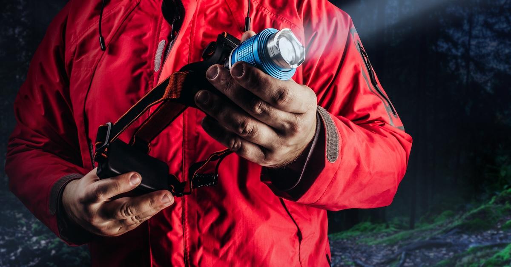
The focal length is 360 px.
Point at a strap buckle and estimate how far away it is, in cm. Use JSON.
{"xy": [104, 142], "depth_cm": 46.7}
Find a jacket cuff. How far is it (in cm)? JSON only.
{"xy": [310, 163], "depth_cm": 48.2}
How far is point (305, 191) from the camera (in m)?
0.51
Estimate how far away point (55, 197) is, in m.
0.65
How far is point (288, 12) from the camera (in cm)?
66.0
